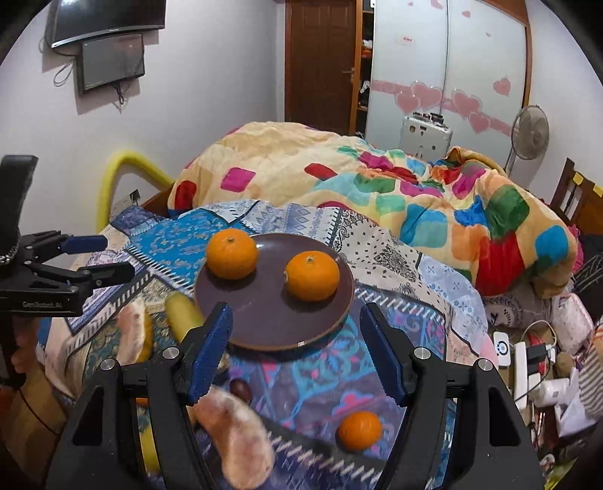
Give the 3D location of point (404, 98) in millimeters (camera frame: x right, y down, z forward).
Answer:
(881, -1223, 1431)

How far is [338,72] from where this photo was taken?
191.0 centimetres

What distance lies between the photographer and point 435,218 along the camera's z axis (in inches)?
19.35

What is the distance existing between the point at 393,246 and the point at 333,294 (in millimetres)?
217

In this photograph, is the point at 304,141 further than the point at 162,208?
Yes

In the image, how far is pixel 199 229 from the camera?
14.98 inches

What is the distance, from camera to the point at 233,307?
0.262m

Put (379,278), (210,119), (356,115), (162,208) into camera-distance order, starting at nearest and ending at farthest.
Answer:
(379,278), (162,208), (210,119), (356,115)

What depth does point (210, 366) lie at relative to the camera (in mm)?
80

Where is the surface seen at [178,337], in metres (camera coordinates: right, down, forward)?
(-0.119, 0.090, 0.206)

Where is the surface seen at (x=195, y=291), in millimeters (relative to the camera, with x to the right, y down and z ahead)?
(-117, 49, 254)

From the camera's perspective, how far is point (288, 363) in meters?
0.214

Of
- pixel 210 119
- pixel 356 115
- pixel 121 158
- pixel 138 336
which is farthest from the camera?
pixel 356 115

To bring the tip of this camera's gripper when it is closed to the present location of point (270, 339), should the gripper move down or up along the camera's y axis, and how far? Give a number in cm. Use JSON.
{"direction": "down", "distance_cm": 5.4}

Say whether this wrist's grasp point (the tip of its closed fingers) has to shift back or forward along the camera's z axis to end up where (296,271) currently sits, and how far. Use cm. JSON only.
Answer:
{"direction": "forward", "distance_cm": 12.3}

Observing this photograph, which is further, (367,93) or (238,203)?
(367,93)

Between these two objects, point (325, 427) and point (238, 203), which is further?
point (238, 203)

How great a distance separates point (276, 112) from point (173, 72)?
5.292 ft

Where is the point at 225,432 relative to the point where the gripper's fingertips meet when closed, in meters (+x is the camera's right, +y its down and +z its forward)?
(-0.055, 0.105, 0.005)

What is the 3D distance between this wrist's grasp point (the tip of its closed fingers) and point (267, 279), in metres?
0.172

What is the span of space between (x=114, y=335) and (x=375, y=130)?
206.5 cm

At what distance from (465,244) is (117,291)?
672mm

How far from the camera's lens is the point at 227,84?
1.544 metres

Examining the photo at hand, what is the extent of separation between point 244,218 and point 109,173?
3.254ft

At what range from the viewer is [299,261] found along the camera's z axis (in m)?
0.260

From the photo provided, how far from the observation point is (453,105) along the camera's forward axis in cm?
125.7

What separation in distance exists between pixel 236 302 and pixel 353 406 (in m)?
0.175
